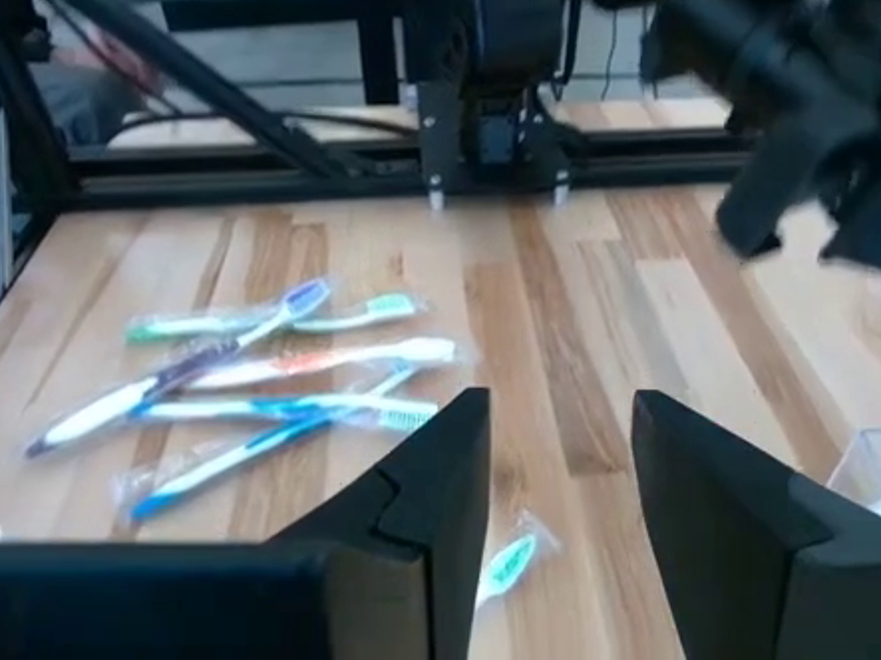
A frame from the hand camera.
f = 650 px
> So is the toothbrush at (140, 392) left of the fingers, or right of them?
left
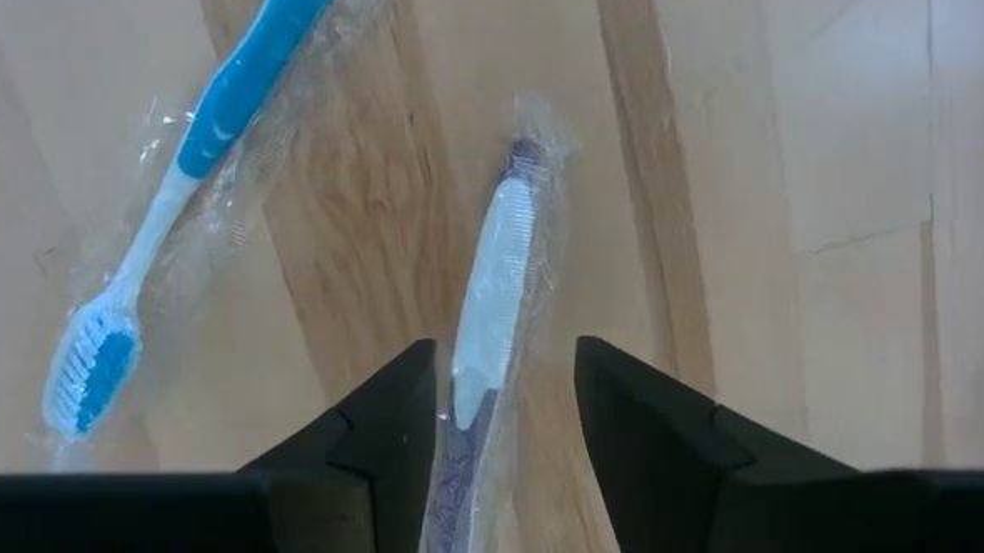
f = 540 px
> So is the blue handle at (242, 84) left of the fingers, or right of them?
left
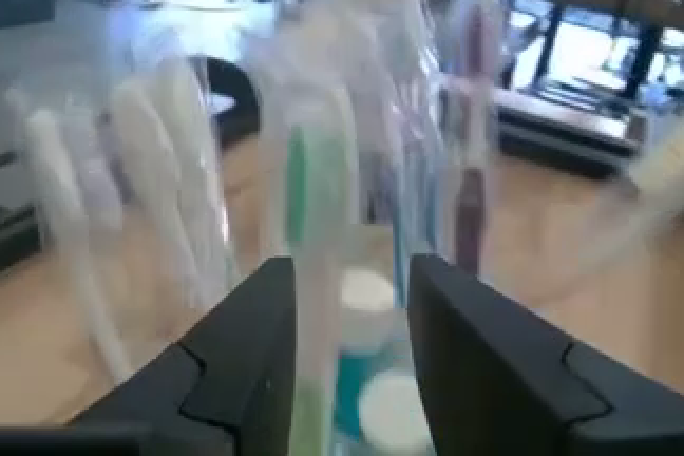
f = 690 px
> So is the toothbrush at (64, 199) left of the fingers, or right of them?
left
